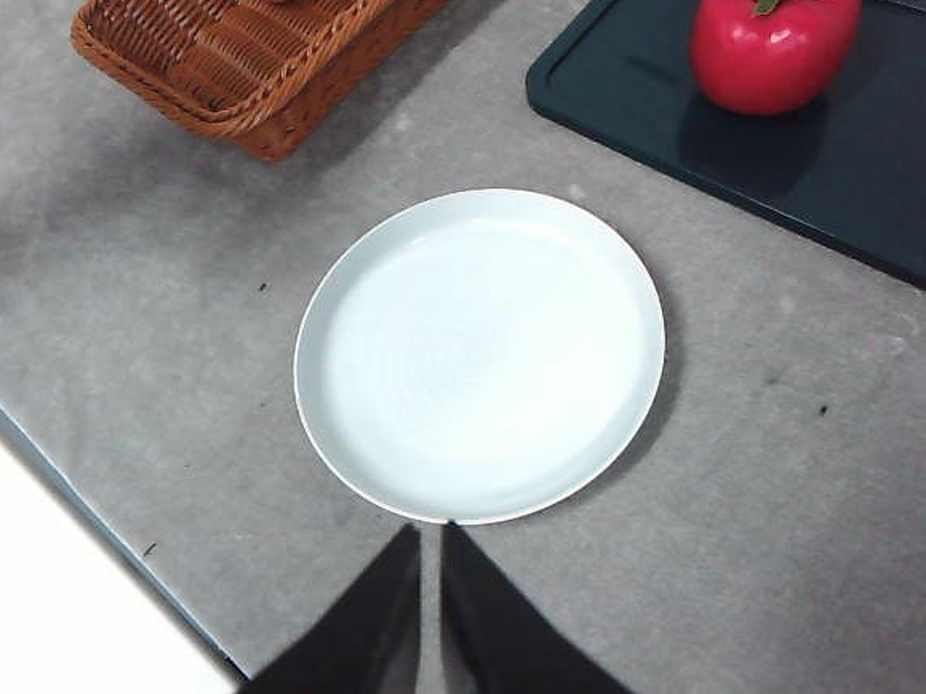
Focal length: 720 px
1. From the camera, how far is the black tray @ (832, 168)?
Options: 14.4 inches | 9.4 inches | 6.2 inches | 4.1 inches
14.4 inches
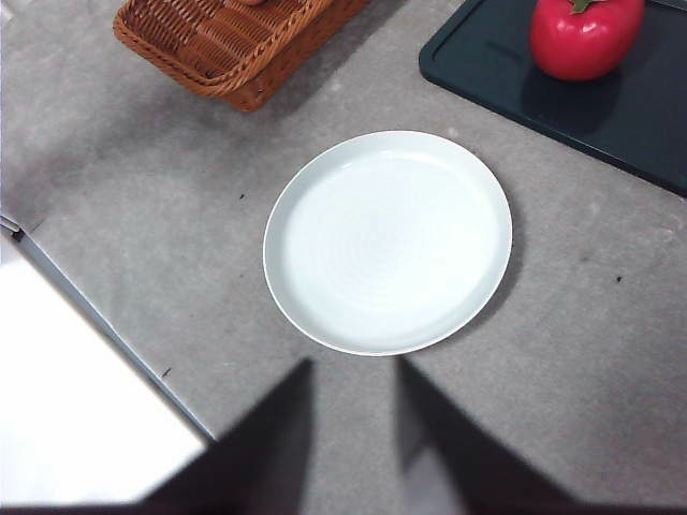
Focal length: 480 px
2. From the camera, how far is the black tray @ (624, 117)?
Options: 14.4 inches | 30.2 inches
14.4 inches
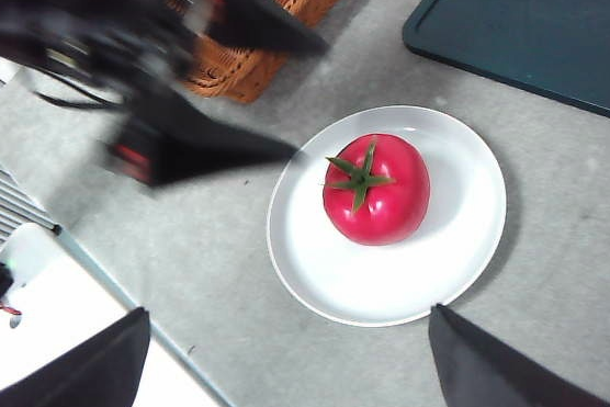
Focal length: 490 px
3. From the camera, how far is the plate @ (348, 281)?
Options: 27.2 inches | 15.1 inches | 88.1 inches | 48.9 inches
15.1 inches
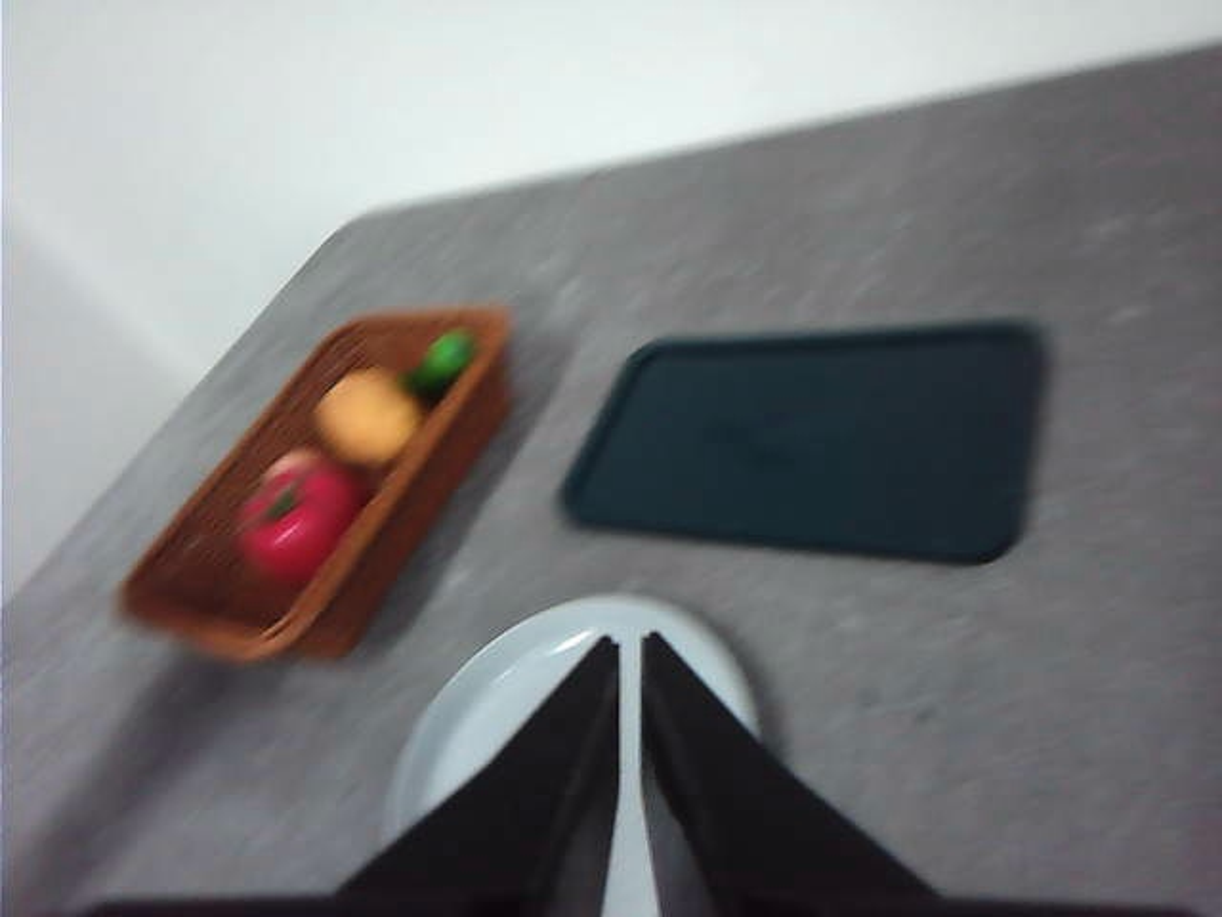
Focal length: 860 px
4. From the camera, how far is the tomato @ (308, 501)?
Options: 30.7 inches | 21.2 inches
21.2 inches
